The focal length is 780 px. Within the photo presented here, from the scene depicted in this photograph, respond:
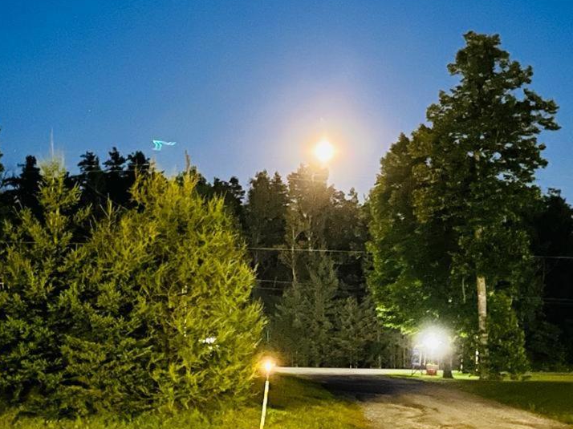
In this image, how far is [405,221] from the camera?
170ft

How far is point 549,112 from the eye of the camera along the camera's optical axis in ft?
143

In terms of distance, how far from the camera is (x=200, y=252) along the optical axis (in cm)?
1976

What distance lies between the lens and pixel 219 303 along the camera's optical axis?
1958 centimetres

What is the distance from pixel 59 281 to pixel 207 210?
4167mm

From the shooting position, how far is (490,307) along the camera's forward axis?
40.8 m

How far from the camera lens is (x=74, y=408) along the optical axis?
719 inches

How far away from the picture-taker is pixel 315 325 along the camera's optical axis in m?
70.4

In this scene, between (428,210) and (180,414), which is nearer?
(180,414)

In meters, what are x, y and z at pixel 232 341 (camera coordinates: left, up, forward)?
(1.38, -3.22, 19.72)

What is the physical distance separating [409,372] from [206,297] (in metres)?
36.0

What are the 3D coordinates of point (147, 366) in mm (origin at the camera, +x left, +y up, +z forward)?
(3380, -3704, 18870)

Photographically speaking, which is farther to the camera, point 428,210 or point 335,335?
point 335,335

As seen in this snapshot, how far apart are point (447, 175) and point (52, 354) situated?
3093 cm

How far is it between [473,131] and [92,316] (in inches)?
1179

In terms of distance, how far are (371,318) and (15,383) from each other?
54606 millimetres

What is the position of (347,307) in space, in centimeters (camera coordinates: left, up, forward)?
(-550, -846, 7037)

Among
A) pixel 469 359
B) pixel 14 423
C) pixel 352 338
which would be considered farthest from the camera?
pixel 352 338

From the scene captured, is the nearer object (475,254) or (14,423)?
(14,423)

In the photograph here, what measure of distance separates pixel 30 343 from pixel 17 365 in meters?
0.64

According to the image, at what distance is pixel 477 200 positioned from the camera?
1668 inches

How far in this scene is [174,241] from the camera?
65.3ft

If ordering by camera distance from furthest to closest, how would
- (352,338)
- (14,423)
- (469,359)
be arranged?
(352,338) → (469,359) → (14,423)
